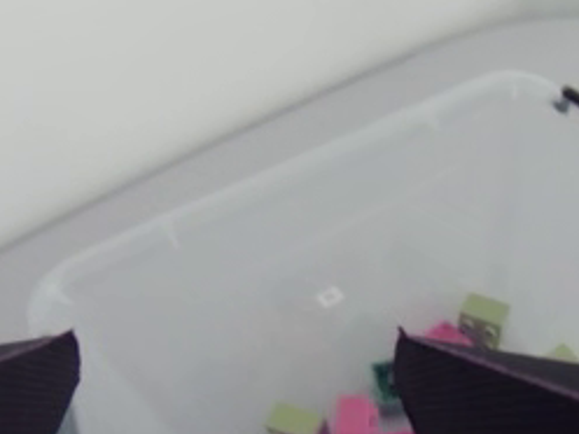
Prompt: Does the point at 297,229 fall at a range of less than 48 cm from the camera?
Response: Yes

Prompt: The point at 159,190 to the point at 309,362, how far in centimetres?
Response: 30.7

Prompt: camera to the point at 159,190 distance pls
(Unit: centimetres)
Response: 54.9

